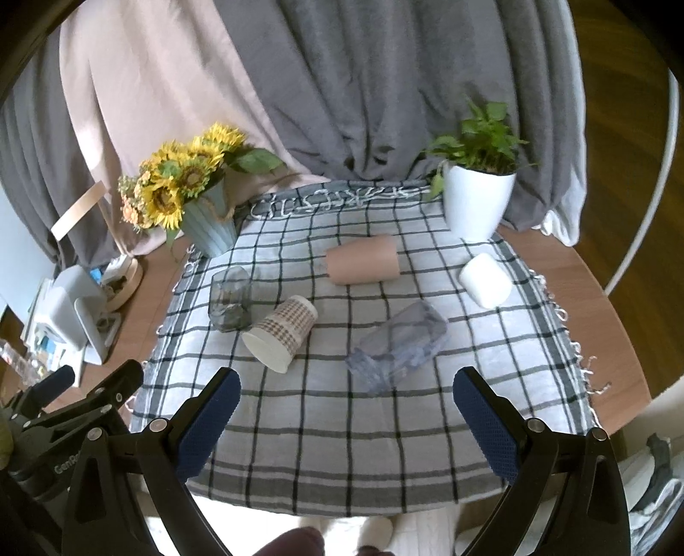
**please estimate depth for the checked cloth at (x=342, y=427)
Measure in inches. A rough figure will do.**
11 in.

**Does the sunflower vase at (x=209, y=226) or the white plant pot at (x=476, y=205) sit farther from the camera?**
The sunflower vase.

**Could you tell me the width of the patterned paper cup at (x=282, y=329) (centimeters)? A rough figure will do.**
6 cm.

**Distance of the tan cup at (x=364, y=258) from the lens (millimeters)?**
386 mm.

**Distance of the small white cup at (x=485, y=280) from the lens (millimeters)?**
336 mm.

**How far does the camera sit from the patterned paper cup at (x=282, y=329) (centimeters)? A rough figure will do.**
32 cm.

